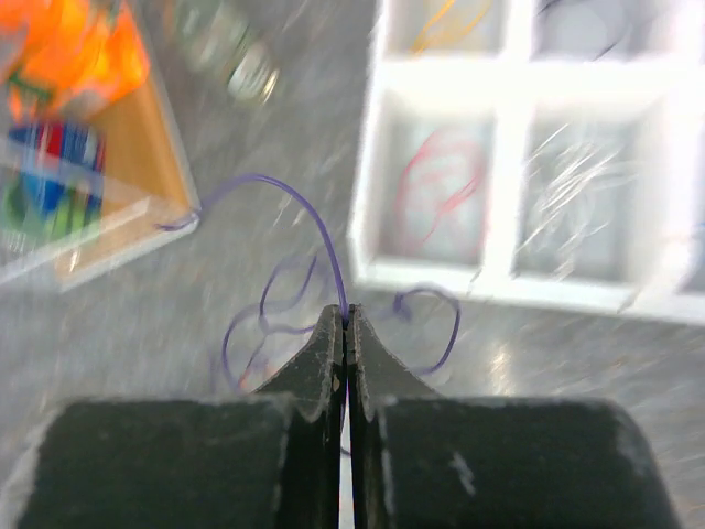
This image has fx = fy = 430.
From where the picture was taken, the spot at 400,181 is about 42.8 cm away.
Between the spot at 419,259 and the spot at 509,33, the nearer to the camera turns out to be the spot at 509,33.
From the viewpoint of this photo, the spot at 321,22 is 47.3 cm away.
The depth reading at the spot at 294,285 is 44.5 cm.
